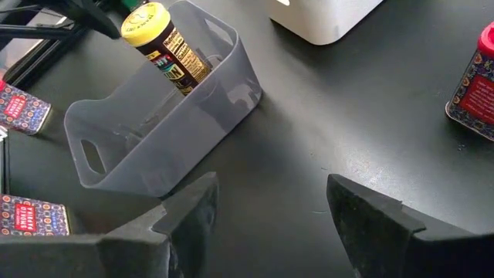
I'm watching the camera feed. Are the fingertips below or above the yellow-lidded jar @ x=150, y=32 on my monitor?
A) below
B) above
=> A) below
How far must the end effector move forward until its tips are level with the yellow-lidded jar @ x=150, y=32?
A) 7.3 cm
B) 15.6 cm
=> B) 15.6 cm
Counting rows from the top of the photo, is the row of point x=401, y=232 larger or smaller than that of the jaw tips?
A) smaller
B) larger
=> B) larger
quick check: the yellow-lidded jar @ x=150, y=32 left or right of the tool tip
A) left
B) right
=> A) left
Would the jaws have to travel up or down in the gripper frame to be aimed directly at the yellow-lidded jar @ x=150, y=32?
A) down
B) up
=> B) up
